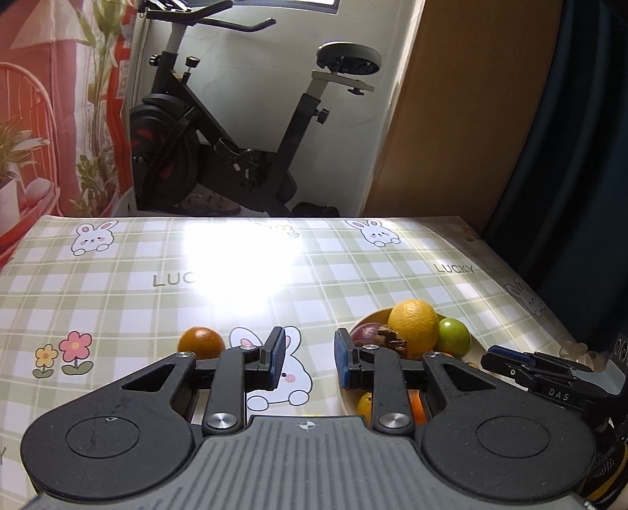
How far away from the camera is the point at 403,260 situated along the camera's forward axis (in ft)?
1.457

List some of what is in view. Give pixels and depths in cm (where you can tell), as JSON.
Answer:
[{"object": "bowl", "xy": [373, 315]}, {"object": "small orange fruit", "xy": [201, 342], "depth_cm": 22.8}, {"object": "exercise bike", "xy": [220, 129], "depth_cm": 93.9}, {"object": "desk", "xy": [117, 298], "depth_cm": 28.3}]

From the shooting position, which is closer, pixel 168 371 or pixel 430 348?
pixel 168 371

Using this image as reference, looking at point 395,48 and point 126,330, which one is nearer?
point 126,330

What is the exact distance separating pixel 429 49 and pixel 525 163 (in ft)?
1.084

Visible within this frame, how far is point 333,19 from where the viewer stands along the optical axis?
2.807ft

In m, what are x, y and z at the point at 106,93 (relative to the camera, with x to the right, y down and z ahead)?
(-0.634, -0.539, 0.642)

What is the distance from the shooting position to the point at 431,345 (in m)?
0.271

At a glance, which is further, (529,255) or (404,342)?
(529,255)

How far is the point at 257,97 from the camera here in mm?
1120

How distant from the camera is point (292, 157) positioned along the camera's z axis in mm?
967

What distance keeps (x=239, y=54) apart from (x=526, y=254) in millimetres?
1271

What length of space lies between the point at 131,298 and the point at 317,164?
1.168m

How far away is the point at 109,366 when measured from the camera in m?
0.220

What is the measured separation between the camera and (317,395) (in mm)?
251

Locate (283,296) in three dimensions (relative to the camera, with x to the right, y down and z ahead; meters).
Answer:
(-0.028, 0.037, 0.341)

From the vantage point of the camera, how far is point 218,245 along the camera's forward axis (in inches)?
15.39

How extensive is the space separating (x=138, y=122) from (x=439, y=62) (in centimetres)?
106.9
